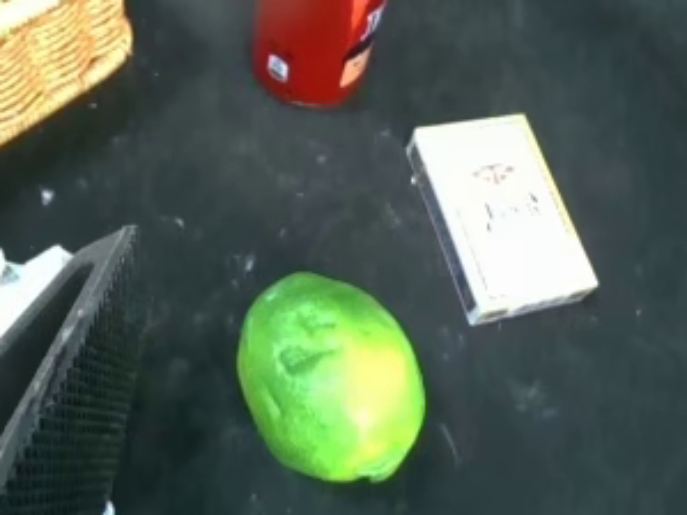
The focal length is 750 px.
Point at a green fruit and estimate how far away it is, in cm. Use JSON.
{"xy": [327, 362], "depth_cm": 25.5}
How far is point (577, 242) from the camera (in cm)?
35.4
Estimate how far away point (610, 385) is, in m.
0.344
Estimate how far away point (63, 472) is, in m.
0.087
